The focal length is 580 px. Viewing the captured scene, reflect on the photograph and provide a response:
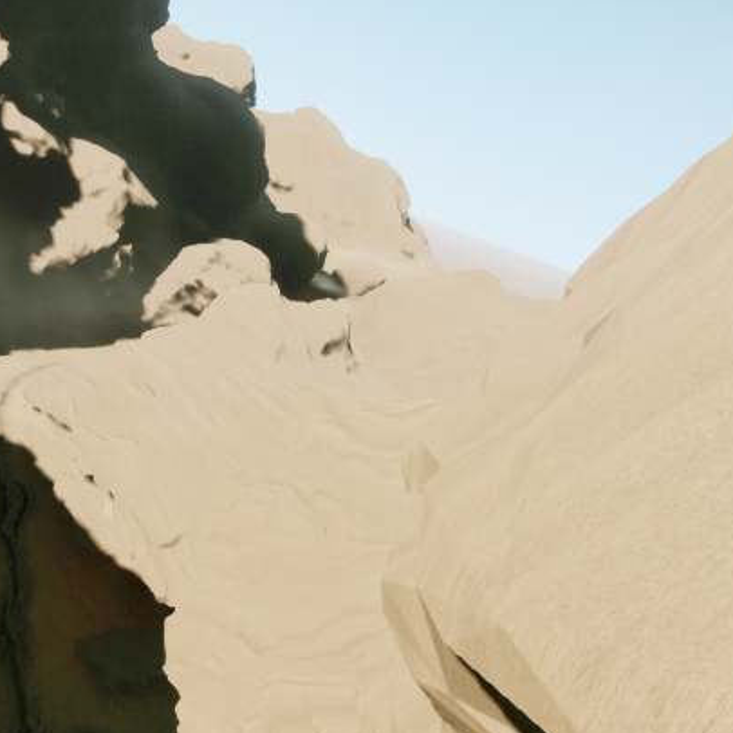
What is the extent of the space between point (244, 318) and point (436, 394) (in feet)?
97.8

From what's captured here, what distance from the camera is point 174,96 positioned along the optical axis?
74943 mm

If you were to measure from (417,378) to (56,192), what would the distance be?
44444 mm

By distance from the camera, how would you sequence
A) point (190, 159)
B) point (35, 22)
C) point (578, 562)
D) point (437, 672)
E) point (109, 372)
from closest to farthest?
point (578, 562) → point (437, 672) → point (109, 372) → point (35, 22) → point (190, 159)

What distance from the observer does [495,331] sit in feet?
232

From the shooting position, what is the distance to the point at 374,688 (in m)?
8.40

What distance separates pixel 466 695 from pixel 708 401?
2225mm

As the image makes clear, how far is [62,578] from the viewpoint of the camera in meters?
35.2

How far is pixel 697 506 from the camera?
6.47 feet

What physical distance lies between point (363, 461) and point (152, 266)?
193 feet

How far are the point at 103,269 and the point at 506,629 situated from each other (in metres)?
63.9

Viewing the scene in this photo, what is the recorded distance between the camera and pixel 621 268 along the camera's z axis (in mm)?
5083

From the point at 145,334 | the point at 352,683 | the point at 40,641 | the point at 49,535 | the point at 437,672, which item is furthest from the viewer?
the point at 145,334

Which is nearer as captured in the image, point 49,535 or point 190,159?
point 49,535

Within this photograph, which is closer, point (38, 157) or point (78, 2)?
point (38, 157)

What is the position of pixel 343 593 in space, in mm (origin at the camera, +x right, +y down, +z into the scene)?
(-542, 5322, 12962)

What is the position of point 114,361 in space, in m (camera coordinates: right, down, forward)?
(-19.18, -0.13, 43.73)

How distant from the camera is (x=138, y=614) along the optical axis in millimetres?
34985

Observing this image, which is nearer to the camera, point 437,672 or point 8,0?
point 437,672

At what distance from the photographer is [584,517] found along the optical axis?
2382 mm

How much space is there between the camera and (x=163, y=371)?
42.7 metres

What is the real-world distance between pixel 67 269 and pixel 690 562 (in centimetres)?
6334

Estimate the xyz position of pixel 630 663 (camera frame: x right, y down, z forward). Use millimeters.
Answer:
(862, 976, 1812)
